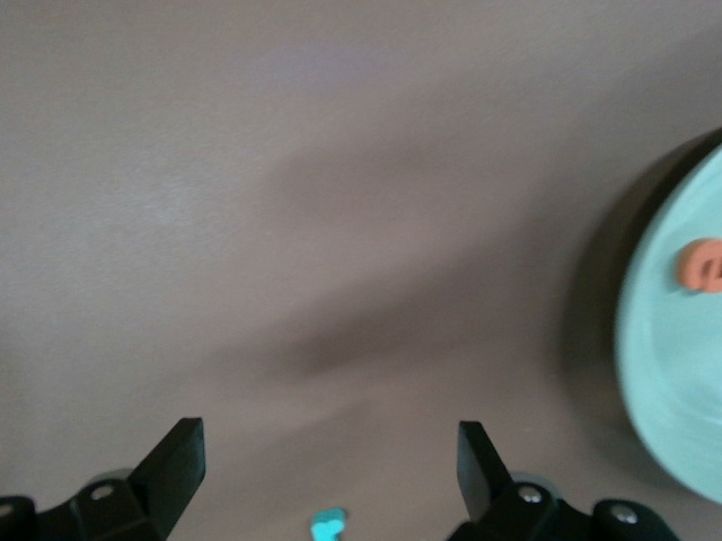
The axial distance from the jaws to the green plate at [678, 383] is 4.6 cm.
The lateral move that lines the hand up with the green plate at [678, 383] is 16.5 cm to the right.
